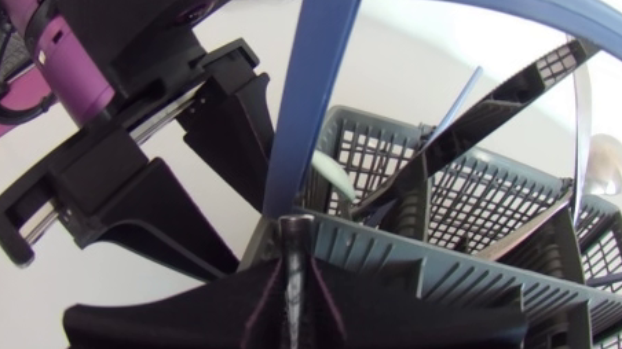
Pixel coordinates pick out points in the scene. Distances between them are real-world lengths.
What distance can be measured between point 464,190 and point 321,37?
0.477 ft

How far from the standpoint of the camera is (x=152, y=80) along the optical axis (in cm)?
9.5

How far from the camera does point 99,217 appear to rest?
7.4cm

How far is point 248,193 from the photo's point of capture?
165 millimetres

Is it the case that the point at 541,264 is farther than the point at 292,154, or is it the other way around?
the point at 541,264

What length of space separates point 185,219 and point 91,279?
0.173 meters

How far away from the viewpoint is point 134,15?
0.226 feet

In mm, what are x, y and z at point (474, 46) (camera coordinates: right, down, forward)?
(323, -255, 522)

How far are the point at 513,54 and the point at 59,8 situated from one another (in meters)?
0.636

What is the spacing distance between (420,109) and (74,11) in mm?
398

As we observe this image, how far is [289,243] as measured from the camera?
0.100 meters

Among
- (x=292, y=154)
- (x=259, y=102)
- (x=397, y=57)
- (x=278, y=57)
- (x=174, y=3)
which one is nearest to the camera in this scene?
(x=174, y=3)

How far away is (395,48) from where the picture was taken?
54.3cm

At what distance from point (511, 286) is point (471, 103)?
1.282 feet

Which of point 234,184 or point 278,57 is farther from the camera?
point 278,57

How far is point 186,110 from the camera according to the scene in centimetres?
14.6

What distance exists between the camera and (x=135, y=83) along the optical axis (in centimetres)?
9.0

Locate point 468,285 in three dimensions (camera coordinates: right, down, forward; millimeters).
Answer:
(69, 47, 117)

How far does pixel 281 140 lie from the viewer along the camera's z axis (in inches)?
3.41

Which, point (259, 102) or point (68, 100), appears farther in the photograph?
point (259, 102)

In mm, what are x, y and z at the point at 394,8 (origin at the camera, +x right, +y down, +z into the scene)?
(187, -368, 609)

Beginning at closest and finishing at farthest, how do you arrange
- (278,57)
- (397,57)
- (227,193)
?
(227,193), (278,57), (397,57)

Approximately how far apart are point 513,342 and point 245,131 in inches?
5.25
